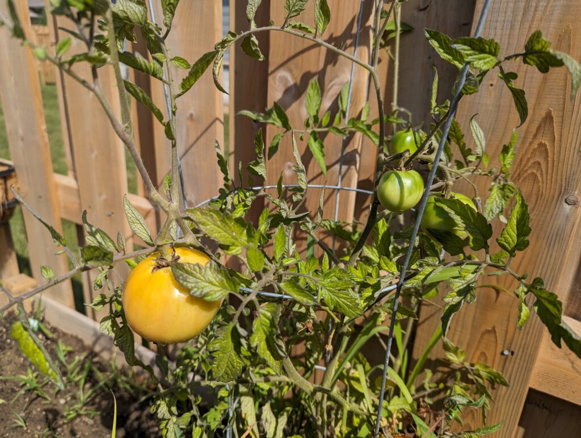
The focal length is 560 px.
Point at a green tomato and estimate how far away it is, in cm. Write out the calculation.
Location: (442, 216)
Edges: (421, 217), (475, 209)
Apparent span = √((475 − 421)² + (217 − 209)²) = 55 px
Physical span ≈ 5.4 cm
Depth = focal length × physical span / apparent span = 560 × 5.4 / 55 = 55.0 cm
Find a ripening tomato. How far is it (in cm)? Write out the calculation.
Location: (165, 301)
Edges: (138, 264), (193, 336)
Apparent span = √((193 − 138)² + (336 − 264)²) = 91 px
Physical span ≈ 7.4 cm
Depth = focal length × physical span / apparent span = 560 × 7.4 / 91 = 45.5 cm
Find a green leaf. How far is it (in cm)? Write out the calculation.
Location: (206, 280)
Edges: (171, 270), (238, 288)
Apparent span = √((238 − 171)² + (288 − 270)²) = 69 px
Physical span ≈ 5.4 cm
Depth = focal length × physical span / apparent span = 560 × 5.4 / 69 = 43.8 cm
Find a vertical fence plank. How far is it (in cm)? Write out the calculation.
Location: (96, 149)
Edges: (70, 21), (121, 272)
Apparent span = √((121 − 70)² + (272 − 21)²) = 256 px
Physical span ≈ 48.3 cm
Depth = focal length × physical span / apparent span = 560 × 48.3 / 256 = 105.7 cm
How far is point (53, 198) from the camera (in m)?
1.173
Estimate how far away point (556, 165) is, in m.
0.684
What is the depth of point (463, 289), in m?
0.480
